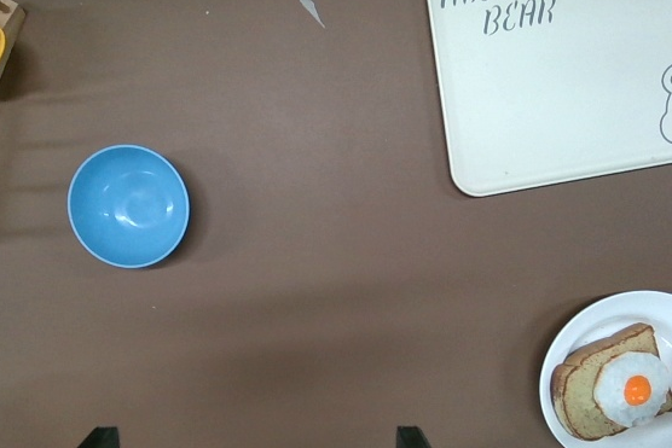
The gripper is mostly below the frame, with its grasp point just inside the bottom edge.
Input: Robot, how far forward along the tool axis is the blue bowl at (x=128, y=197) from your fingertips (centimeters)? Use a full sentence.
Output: Counting only the direction the gripper points, the blue bowl at (x=128, y=197) is ahead of the jaw tips by 39.5 cm.
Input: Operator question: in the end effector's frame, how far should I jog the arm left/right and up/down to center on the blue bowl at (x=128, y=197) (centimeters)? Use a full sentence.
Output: In the gripper frame, pointing the fingers straight at the blue bowl at (x=128, y=197) calls for a shift of 17.9 cm to the left and 10.2 cm up.
